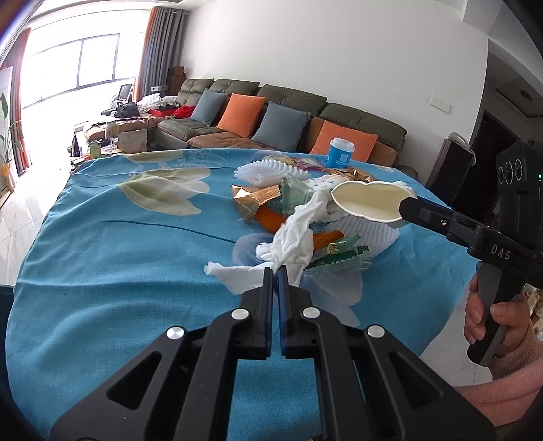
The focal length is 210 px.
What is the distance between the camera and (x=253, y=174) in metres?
0.293

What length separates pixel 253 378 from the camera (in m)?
0.112

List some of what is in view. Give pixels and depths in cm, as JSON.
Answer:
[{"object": "soft blue cloth", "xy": [102, 244], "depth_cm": 16.7}]

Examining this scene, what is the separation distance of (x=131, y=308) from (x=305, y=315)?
137 millimetres

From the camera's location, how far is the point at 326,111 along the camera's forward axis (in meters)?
1.556

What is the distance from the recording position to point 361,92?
144.9 cm

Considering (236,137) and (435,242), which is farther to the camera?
(236,137)

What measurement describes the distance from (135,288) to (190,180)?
213 mm

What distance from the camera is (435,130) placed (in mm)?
1208

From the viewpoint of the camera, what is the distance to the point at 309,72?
5.379 feet

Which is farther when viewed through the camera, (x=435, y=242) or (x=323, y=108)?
(x=323, y=108)

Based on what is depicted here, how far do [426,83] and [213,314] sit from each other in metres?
1.999

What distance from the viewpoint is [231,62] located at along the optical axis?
2129 mm

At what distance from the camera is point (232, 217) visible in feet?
0.839

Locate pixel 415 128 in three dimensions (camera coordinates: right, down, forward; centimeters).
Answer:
(117.0, -74.5, 130.1)

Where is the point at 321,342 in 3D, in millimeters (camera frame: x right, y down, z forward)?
(16, 42, 61)

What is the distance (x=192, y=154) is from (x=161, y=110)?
248.9 centimetres

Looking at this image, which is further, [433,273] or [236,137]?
[236,137]
